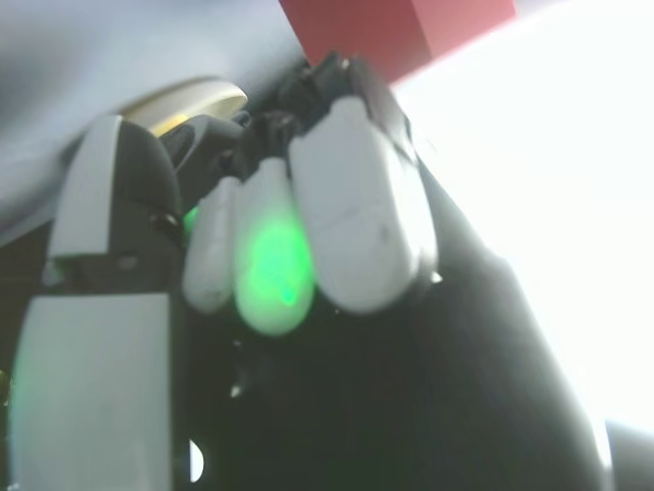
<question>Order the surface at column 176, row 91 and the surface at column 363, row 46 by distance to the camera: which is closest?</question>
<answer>Between the surface at column 363, row 46 and the surface at column 176, row 91, the nearer to the camera turns out to be the surface at column 363, row 46.</answer>
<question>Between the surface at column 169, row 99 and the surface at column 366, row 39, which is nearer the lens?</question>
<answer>Between the surface at column 366, row 39 and the surface at column 169, row 99, the one more in the foreground is the surface at column 366, row 39.</answer>
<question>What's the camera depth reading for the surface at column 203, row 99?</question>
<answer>The estimated depth of the surface at column 203, row 99 from the camera is 34.1 cm.</answer>
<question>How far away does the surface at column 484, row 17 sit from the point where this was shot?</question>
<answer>From the lens, the surface at column 484, row 17 is about 19.5 cm away.</answer>
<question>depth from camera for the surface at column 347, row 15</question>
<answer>In this image, the depth of the surface at column 347, row 15 is roughly 19.0 cm.</answer>
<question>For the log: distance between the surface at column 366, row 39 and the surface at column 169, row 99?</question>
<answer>The straight-line distance between the surface at column 366, row 39 and the surface at column 169, row 99 is 23.4 cm.</answer>
